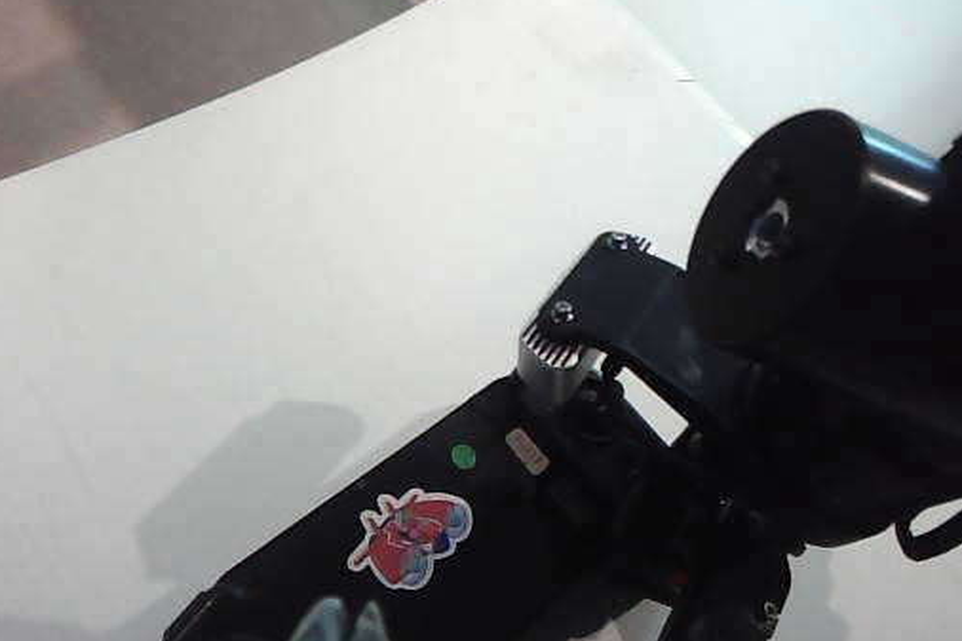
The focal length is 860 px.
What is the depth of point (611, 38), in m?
0.561
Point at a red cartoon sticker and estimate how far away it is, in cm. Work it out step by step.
Location: (417, 527)
Endpoints: (396, 587), (423, 492)
Size in the image = sqrt((423 - 396)^2 + (587 - 492)^2) = 99 px
True size ≈ 3.6 cm
Depth = focal length * true size / size in the image = 860 * 3.6 / 99 = 31.3 cm
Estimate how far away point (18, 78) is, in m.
1.360
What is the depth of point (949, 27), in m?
1.061
